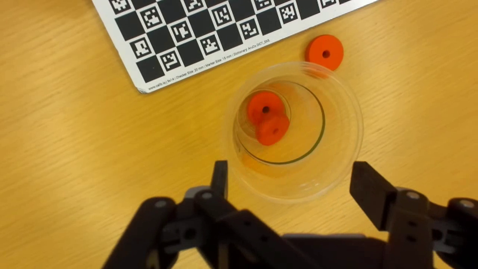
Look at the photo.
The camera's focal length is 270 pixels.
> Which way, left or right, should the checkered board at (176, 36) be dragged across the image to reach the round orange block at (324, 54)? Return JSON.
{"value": "right"}
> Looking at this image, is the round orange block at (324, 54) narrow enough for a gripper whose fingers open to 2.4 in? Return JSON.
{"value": true}
